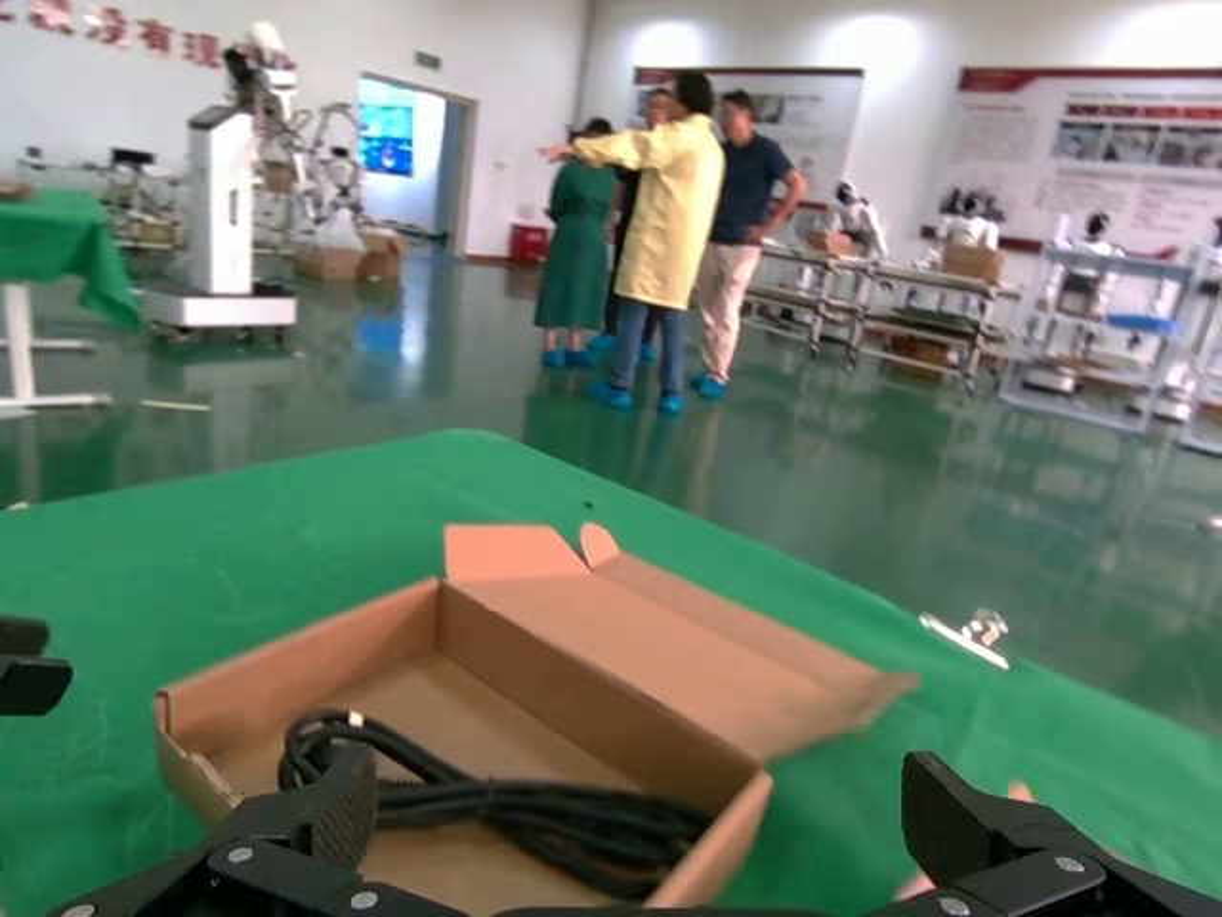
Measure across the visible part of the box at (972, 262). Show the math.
Actual span ≈ 34.1 cm
Edges: (944, 257), (1003, 268)
Span in pixels = √((1003 − 944)² + (268 − 257)²) = 60 px
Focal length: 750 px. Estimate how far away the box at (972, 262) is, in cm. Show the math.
Distance from the camera = focal length × actual span ÷ span in pixels = 750 × 34.1 ÷ 60 = 426.2 cm
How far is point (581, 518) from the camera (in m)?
0.721
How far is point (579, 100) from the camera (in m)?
6.485
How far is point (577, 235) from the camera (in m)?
3.680
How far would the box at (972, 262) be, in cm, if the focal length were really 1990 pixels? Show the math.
Distance from the camera = focal length × actual span ÷ span in pixels = 1990 × 34.1 ÷ 60 = 1131.0 cm
